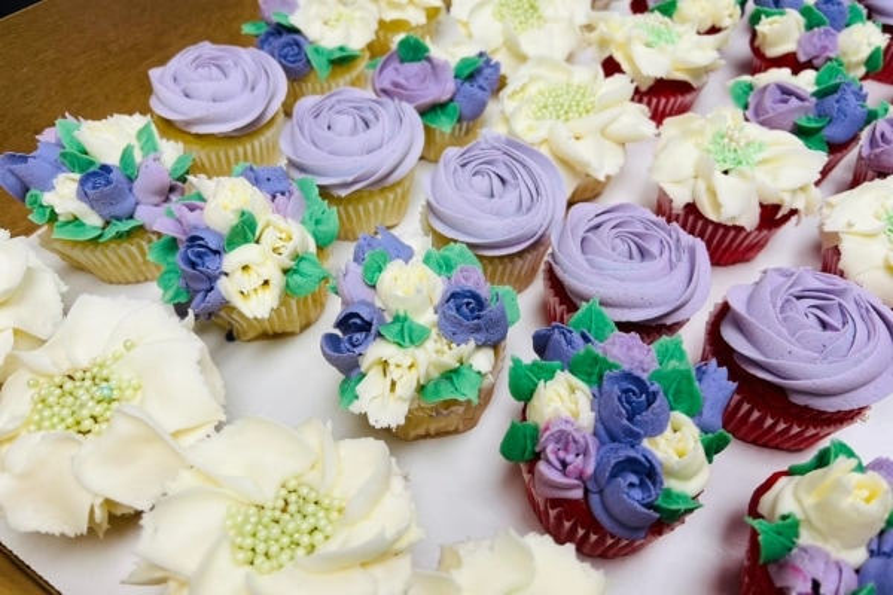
I'd like the distance from the camera to the white buttercream flower at pixel 734,167.
A. 85 cm
B. 53 cm
B. 53 cm
I'd like the distance from the camera to the cupcake with purple rose at pixel 613,432.
A. 43 cm
B. 363 cm
C. 178 cm
D. 87 cm
A. 43 cm
I'd like the distance from the camera to the fluted cupcake wrapper at pixel 107,256.
A. 97 cm
B. 51 cm
B. 51 cm
I'd like the distance from the camera to the light purple rosette at pixel 630,264.
A. 13 cm
B. 31 cm
C. 20 cm
D. 48 cm
D. 48 cm
I'd like the distance from the camera to the red foil cupcake liner at pixel 584,524.
A. 43 cm
B. 84 cm
A. 43 cm
I'd like the distance from the camera to point 474,89.
A. 37 cm
B. 57 cm
B. 57 cm
Which one is closer to the lens, point 660,377 or point 66,189, in this image?
A. point 660,377
B. point 66,189
A. point 660,377
